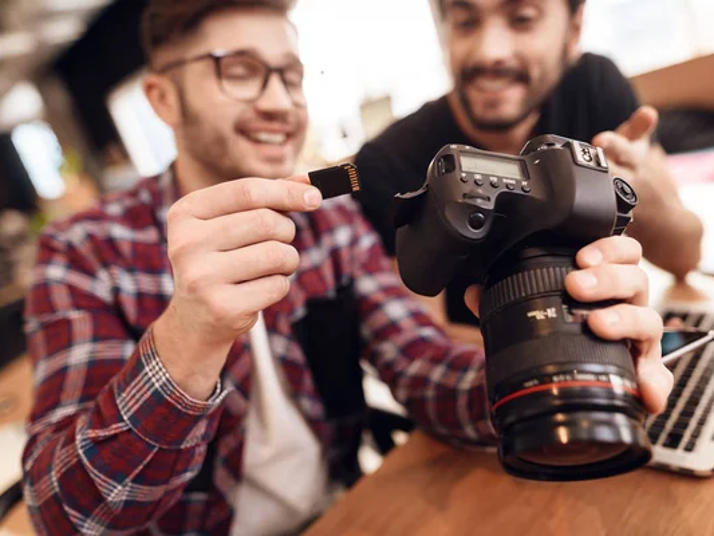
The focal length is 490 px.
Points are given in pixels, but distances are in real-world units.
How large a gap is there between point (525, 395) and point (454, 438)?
0.30 m

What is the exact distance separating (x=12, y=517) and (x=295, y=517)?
0.72 meters

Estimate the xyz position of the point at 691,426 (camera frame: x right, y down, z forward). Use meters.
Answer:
(0.32, 0.15, 0.45)

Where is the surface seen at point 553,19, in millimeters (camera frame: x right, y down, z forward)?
(168, -212, 414)

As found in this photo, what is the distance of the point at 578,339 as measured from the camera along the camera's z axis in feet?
1.00

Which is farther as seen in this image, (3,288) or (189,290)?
(3,288)

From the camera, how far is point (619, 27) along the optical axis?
1.74 ft

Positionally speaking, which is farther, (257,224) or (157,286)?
(157,286)

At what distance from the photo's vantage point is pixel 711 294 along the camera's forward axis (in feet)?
2.13

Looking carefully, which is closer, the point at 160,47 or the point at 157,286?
the point at 160,47

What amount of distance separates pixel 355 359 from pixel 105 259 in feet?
1.21

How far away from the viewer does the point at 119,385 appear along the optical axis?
43 cm

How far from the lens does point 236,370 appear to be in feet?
2.02

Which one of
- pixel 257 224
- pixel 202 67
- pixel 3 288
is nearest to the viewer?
pixel 257 224

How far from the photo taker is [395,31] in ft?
1.30

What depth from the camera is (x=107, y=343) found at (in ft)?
1.87

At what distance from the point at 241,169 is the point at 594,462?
0.36 metres

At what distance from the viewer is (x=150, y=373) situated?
1.36 ft

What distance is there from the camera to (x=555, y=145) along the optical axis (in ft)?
1.07

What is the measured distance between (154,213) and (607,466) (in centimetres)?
60

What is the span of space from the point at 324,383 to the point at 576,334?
0.47 meters

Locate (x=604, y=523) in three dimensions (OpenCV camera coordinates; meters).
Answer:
(0.21, 0.22, 0.42)

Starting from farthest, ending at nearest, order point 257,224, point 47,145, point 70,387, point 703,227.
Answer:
point 47,145 > point 703,227 > point 70,387 > point 257,224
